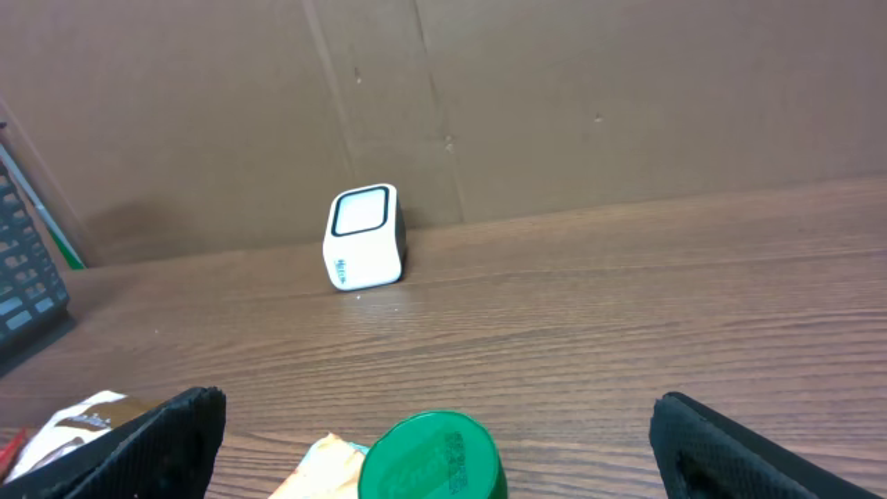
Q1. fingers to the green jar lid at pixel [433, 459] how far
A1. ~12.6 centimetres

